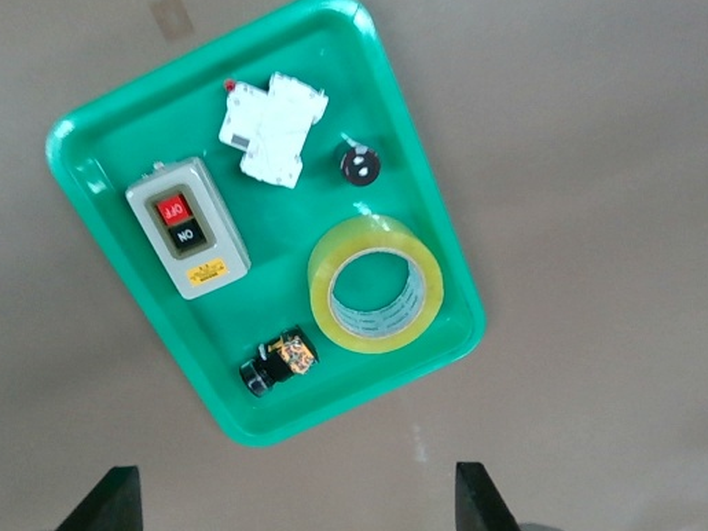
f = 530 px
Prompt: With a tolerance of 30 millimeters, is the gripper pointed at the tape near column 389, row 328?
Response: No.

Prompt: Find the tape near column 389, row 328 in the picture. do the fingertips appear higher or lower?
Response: Lower.

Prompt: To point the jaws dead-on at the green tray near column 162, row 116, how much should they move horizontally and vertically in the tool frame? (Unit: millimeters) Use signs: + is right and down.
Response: [-122, -160]

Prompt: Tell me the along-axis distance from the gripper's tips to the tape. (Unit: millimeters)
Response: 295

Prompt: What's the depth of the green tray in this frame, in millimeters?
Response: 407

